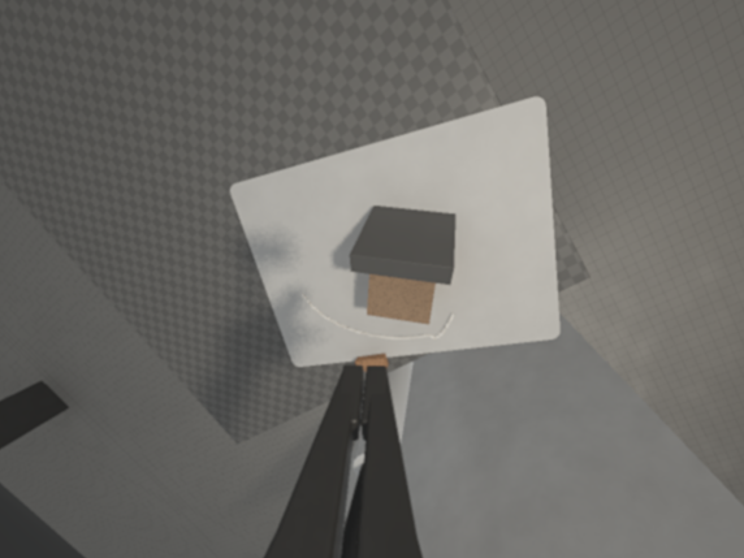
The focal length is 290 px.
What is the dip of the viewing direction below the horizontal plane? around 68°
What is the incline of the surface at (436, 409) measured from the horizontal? around 90°
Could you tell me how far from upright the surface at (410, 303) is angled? around 90°
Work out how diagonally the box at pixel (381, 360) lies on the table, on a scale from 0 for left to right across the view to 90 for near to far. around 16°
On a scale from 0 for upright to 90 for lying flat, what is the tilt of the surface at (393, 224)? around 23°
